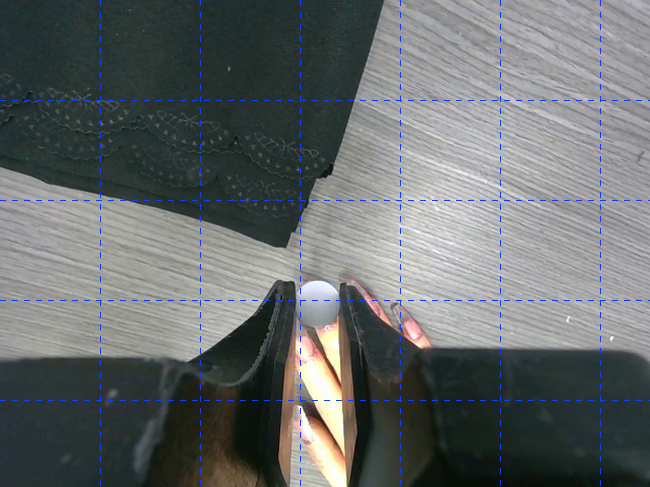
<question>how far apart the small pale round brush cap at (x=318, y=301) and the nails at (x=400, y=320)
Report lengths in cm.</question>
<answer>6.7</answer>
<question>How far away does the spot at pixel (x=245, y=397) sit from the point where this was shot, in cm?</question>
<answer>5.1</answer>
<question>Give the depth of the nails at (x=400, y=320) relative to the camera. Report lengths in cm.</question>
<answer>20.3</answer>
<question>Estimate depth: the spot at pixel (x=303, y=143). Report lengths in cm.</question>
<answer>15.1</answer>
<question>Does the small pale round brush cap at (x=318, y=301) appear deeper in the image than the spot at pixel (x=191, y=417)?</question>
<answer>Yes.</answer>
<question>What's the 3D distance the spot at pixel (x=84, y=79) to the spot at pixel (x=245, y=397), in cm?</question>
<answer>14.3</answer>
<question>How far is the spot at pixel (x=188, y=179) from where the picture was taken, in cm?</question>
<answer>15.6</answer>
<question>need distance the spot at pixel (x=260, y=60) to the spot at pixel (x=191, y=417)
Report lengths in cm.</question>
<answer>13.5</answer>
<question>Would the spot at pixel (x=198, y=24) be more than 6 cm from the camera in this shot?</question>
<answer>Yes.</answer>
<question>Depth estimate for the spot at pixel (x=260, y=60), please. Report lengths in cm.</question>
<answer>14.4</answer>
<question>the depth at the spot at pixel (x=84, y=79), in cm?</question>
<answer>14.2</answer>
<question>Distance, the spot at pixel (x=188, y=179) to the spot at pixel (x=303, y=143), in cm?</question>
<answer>4.7</answer>
